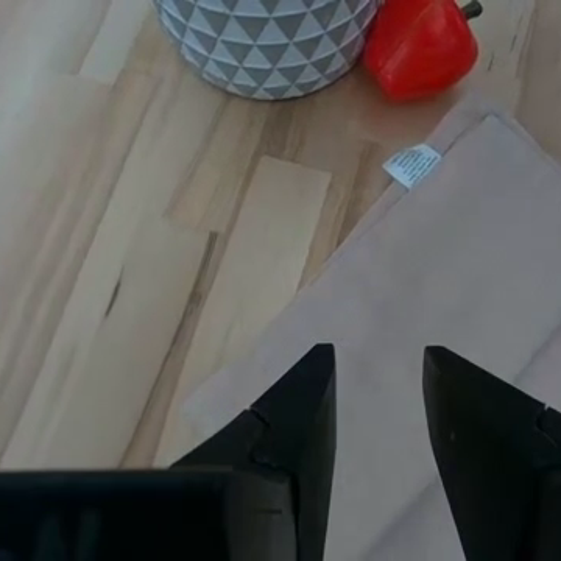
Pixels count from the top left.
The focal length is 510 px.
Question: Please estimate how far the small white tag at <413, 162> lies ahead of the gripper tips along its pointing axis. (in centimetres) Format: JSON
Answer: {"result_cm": 18.6}

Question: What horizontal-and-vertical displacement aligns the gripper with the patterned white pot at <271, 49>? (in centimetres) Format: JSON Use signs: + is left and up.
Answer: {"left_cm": 4.2, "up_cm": 8.0}

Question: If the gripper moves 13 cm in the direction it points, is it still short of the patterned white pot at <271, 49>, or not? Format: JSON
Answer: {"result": true}

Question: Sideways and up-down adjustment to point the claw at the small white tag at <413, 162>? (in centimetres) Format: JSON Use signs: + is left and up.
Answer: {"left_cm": -3.2, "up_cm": 2.4}

